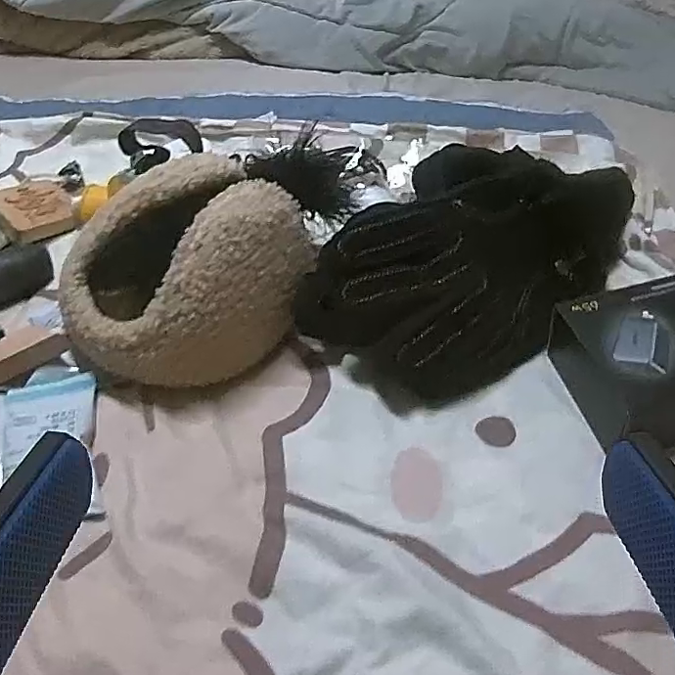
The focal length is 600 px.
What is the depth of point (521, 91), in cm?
78.8
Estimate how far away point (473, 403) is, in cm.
34.5
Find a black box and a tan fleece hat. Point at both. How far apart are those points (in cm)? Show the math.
Black box: at (647, 361), depth ≈ 30.7 cm
Tan fleece hat: at (179, 282), depth ≈ 31.6 cm
Gap in the image plane ≈ 26.2 cm
Depth gap = 31.6 - 30.7 = 0.9 cm
Straight-line distance = √(gap in the image plane² + depth gap²) = √(26.2² + 0.9²) = 26.2 cm
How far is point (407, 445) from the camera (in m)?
0.318
